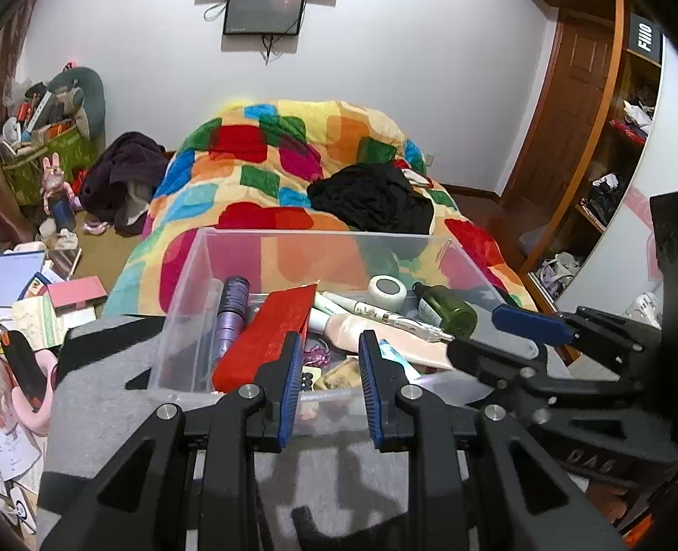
The patchwork quilt located at 288,159 closer than the red box located at 266,335?

No.

Depth of point 374,363 from the viewer?

Estimated at 9.4cm.

Estimate the distance that separates the patchwork quilt located at 288,159 and the purple tube located at 232,303.

Just about 56.5cm.

How far does the purple tube located at 232,303 lie from the point of view of this shot?

22.3cm, roughly.

Does point 237,360 or point 466,123 sit farther from the camera?

Point 466,123, it's more distant.

